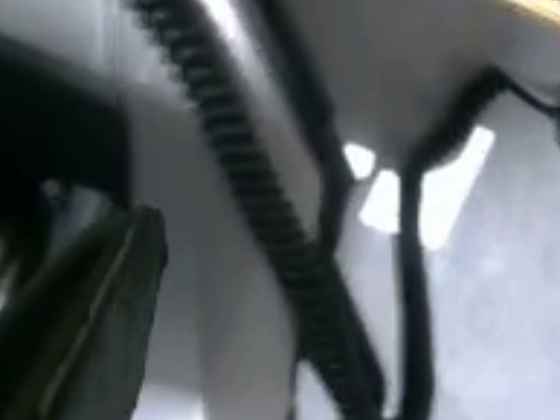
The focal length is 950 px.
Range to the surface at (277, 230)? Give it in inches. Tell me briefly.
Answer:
Estimated at 16.9 in.
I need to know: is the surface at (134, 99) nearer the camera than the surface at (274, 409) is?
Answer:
yes
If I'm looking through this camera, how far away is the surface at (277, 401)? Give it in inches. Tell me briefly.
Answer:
Roughly 19.5 in.
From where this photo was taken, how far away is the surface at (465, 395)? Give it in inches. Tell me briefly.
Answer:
Around 29.5 in.
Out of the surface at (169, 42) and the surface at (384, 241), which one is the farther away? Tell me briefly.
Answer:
Probably the surface at (384, 241).
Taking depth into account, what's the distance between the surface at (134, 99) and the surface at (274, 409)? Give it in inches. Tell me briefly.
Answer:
It comes to 7.2 in.
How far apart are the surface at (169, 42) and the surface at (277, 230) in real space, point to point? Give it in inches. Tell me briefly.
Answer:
That's roughly 3.8 in.
